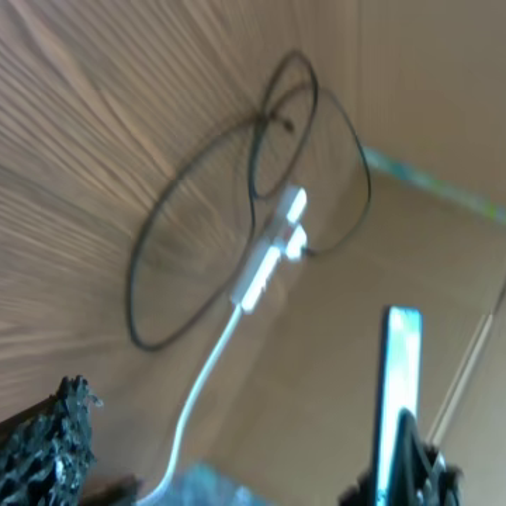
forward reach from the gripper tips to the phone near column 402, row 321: 24.6 centimeters
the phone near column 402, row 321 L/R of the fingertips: right
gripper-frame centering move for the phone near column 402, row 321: right 7.6 centimeters / down 14.6 centimeters
